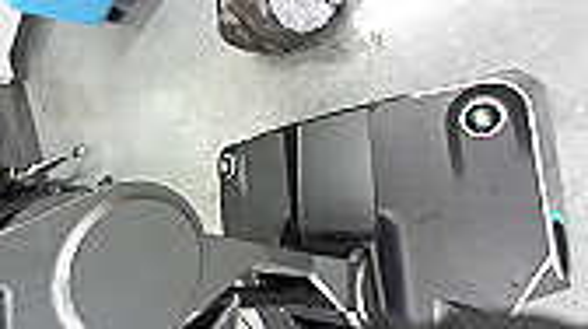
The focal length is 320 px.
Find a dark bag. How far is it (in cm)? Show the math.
Position in the image: (250, 29)
Edges: (218, 26), (327, 26)
Size in the image = 327 − 218 = 109 px
True size ≈ 28.1 cm
Depth = focal length × true size / size in the image = 320 × 28.1 / 109 = 82.5 cm
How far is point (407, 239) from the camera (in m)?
0.500
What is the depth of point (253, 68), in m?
1.033
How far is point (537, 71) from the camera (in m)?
0.612
